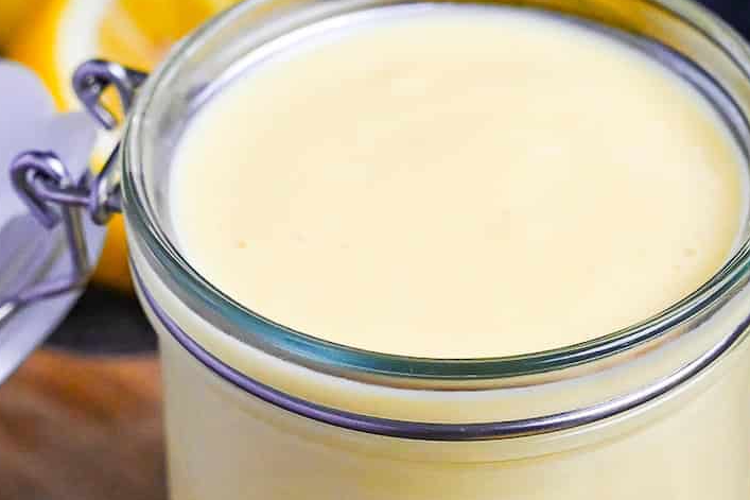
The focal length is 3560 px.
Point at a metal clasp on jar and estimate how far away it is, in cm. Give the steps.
Position in the image: (82, 188)
Opposite edges: (40, 300), (108, 62)
Size in pixels = √((108 - 40)² + (300 - 62)²) = 248 px
Real size ≈ 3.7 cm
Distance = focal length · real size / size in pixels = 3560 · 3.7 / 248 = 53.1 cm
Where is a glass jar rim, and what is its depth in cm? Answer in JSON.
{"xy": [451, 369], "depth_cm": 47.7}
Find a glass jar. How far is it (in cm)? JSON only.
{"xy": [465, 484], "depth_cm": 49.6}
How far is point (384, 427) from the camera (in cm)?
48.6
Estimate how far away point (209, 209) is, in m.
0.52
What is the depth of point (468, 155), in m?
0.52
